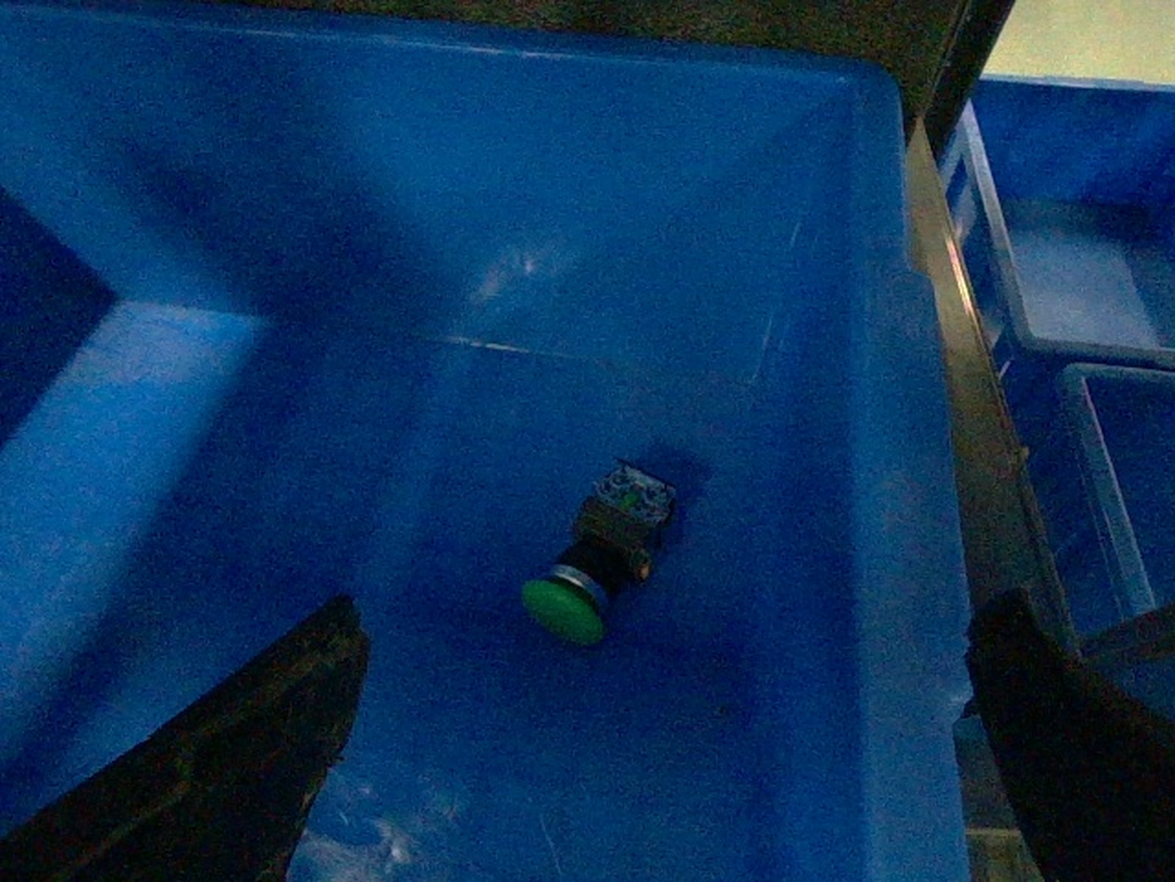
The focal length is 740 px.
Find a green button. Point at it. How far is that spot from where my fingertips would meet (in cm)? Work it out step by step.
Where the fingertips would meet: at (664, 620), depth ≈ 10.1 cm
Green button: at (557, 605), depth ≈ 29.3 cm
Forward = object depth - fingertip depth = 29.3 - 10.1 = 19.2 cm
Right of the fingertips ≈ -2.6 cm
Down from the fingertips ≈ 3.7 cm
Straight-line distance = √(forward² + right² + down²) = √(19.2² + (-2.6)² + 3.7²) = 19.7 cm
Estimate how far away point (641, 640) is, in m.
0.313
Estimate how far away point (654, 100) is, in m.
0.273
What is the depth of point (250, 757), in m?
0.073
